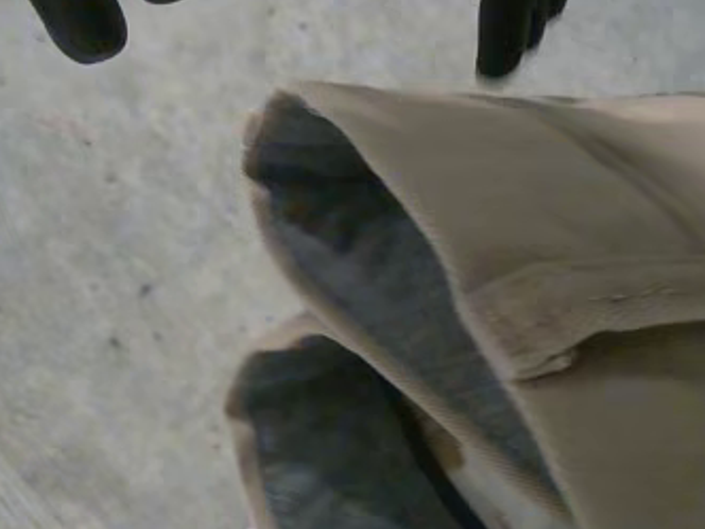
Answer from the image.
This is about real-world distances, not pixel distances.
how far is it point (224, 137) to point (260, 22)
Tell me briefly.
About 0.100 meters apart.
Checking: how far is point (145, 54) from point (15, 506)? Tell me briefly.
They're about 0.306 meters apart.
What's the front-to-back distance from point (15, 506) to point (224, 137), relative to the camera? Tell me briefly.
About 0.096 meters further away.
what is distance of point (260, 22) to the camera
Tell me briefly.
Estimated at 0.635 meters.
